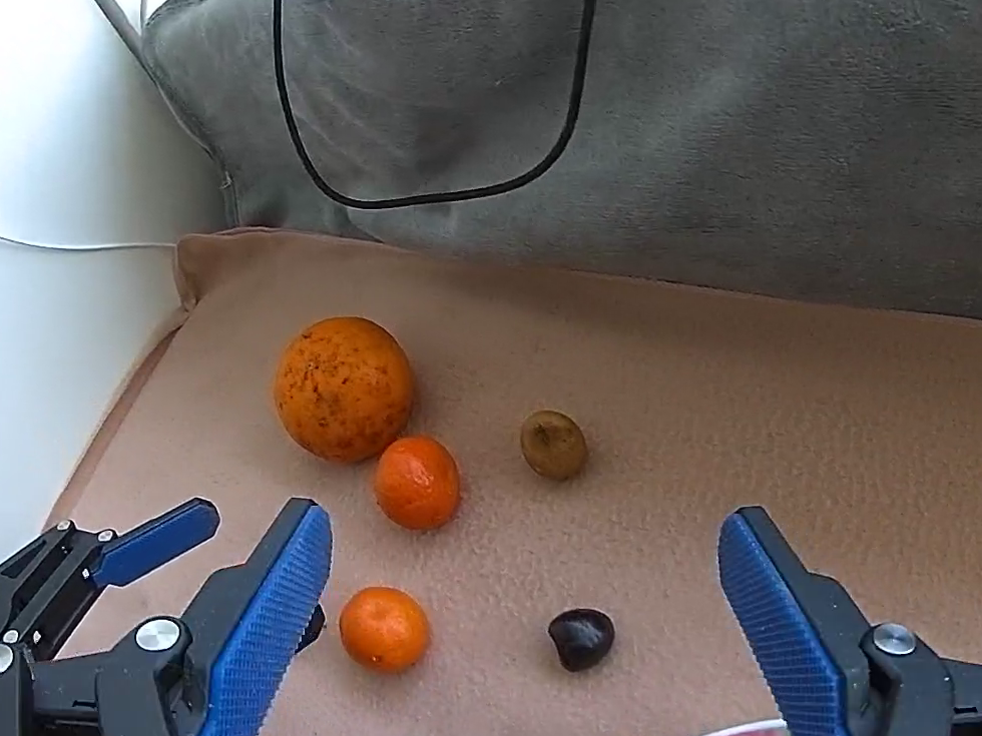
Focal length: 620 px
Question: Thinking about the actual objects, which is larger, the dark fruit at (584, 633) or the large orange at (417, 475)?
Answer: the large orange

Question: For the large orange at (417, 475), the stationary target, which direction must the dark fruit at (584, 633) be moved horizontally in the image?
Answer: left

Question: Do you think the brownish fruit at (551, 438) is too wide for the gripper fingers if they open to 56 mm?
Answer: no

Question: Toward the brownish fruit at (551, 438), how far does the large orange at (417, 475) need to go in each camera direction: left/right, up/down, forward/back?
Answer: 56 mm right / 16 mm up / 0 mm forward

